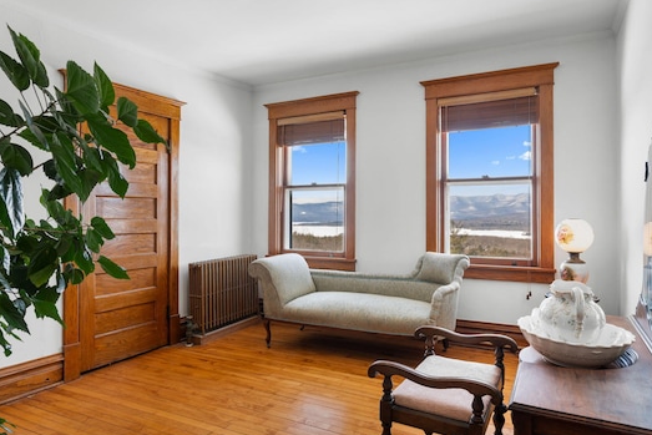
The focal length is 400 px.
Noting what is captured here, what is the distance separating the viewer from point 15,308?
0.81 metres

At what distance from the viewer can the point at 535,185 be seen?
3.66 meters

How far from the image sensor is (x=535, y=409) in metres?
1.13

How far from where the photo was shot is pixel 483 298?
3826 mm

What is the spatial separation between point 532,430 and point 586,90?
3324 mm

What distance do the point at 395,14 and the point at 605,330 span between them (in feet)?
8.78

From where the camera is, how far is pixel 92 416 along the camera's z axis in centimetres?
267

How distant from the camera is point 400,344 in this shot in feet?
12.6

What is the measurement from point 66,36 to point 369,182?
9.76ft

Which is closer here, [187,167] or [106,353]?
[106,353]

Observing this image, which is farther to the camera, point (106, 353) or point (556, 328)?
point (106, 353)

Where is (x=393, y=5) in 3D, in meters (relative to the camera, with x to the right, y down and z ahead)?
(0.51, -1.60, 3.03)

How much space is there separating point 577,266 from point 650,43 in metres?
1.67

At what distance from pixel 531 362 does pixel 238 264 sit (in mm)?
3656

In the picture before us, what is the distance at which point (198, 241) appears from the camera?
4.47 metres

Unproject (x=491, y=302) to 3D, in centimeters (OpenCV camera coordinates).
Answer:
(159, 81, 378)

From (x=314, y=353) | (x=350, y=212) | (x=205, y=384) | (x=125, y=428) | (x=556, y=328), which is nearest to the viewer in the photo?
(x=556, y=328)

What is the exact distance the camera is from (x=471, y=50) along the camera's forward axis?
3822 millimetres

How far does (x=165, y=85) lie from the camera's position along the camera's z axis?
4149mm

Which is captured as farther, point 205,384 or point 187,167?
point 187,167

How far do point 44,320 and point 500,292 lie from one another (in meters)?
3.89

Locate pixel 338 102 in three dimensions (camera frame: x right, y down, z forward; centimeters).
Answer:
(15, -129, 455)

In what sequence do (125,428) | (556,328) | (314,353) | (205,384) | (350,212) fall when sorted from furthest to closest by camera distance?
(350,212), (314,353), (205,384), (125,428), (556,328)
